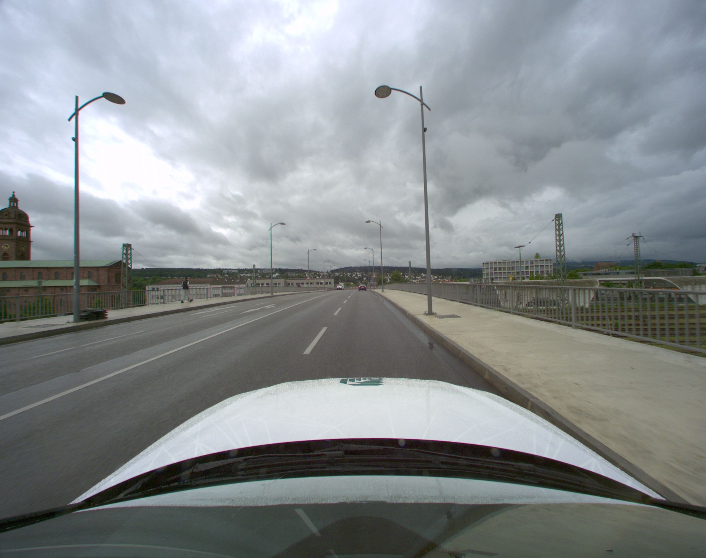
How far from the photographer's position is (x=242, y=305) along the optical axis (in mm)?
17324

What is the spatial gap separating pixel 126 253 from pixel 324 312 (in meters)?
21.6

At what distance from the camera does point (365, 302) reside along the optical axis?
1745 centimetres

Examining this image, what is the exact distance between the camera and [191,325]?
9809mm

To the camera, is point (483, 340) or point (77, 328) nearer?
point (483, 340)

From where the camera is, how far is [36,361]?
5807mm

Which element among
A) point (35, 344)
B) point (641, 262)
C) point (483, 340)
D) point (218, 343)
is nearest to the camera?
point (483, 340)

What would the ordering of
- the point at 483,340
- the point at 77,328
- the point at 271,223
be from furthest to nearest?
the point at 271,223
the point at 77,328
the point at 483,340

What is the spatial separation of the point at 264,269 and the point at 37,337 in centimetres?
2429

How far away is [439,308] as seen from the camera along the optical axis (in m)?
11.8

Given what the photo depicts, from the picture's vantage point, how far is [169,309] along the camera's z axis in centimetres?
1465

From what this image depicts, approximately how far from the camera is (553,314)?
682cm

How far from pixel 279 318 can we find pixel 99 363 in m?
5.96

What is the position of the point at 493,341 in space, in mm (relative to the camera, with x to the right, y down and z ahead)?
(2997, 1393, 5841)

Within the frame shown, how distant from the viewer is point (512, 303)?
861 centimetres

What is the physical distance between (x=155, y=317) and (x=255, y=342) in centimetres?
928

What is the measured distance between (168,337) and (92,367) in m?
2.54

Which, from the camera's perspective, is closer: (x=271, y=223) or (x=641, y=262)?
(x=271, y=223)

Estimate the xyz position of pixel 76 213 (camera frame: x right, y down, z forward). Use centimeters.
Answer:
(-1070, -240, 1005)

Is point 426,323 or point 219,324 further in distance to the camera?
point 219,324

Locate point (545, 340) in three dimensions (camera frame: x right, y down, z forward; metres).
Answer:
(3.99, 1.33, 5.64)

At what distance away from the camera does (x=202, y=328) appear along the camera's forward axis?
884cm

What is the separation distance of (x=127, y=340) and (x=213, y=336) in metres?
2.34
